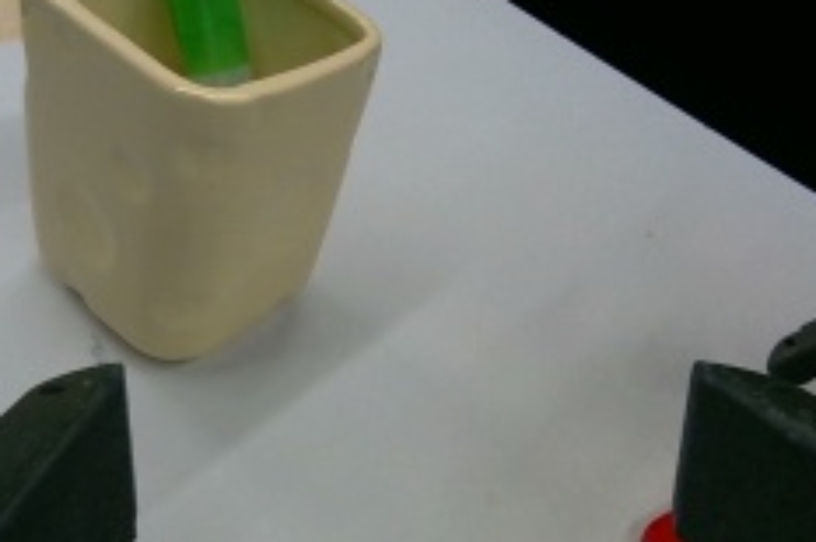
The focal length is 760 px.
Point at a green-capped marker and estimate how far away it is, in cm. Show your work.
Pixel: (215, 29)
Edges: (172, 15), (241, 3)
Size in the image = √((241 - 172)² + (15 - 3)²) = 70 px
Actual size ≈ 2.2 cm
Depth = focal length × actual size / size in the image = 760 × 2.2 / 70 = 23.9 cm
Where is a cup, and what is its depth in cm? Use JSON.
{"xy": [183, 169], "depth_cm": 19.9}
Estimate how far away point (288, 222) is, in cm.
24.5
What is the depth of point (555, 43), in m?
0.533
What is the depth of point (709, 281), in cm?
38.9
